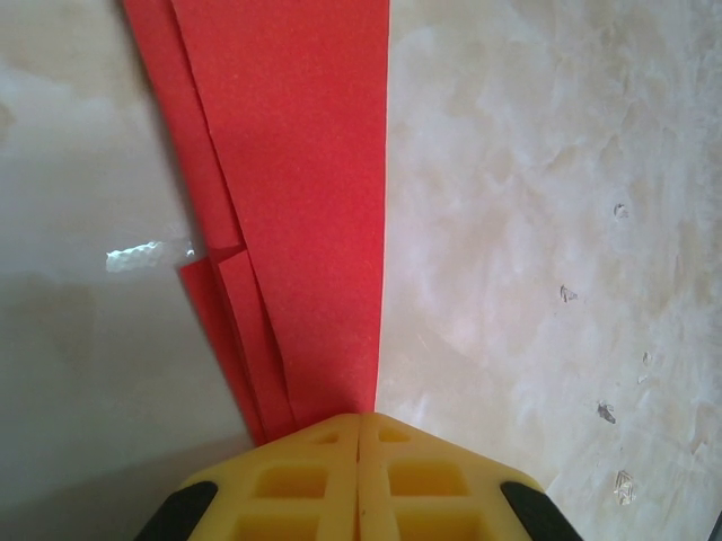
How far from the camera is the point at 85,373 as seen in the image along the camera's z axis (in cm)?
6.4

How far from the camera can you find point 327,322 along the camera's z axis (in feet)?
0.28

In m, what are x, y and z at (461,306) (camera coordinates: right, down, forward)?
(0.028, 0.008, 0.116)

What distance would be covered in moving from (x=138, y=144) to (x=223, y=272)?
0.077 feet

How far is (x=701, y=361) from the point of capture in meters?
0.25

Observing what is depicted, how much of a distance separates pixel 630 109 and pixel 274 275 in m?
0.17

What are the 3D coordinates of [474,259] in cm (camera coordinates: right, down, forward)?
(3.2, -0.4, 11.9)

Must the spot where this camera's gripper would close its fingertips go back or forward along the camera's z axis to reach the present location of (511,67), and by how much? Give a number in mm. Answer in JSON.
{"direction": "forward", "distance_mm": 33}

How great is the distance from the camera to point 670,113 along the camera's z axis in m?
0.21

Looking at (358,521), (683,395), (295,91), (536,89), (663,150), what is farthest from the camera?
(683,395)

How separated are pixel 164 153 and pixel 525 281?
0.11m

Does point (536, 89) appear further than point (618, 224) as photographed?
No

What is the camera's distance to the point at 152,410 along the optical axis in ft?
0.23

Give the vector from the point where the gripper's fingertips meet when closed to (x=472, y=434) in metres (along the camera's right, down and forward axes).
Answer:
(0.032, 0.010, 0.027)

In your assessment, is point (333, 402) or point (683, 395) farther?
point (683, 395)

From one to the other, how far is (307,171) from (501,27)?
0.08m

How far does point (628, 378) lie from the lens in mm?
187

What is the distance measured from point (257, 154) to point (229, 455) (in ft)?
0.17

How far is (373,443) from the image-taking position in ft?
0.25

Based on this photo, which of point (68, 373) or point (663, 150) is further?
point (663, 150)

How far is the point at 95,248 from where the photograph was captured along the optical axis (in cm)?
6.5

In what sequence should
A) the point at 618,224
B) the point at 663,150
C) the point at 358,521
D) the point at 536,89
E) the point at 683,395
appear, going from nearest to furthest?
the point at 358,521 < the point at 536,89 < the point at 618,224 < the point at 663,150 < the point at 683,395

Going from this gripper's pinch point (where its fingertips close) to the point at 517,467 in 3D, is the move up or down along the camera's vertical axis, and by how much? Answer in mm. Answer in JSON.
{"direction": "down", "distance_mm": 25}

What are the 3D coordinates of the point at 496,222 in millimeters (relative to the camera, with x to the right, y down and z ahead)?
(40, -15, 125)

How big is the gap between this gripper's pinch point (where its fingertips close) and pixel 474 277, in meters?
0.05

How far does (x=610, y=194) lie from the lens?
0.17 meters
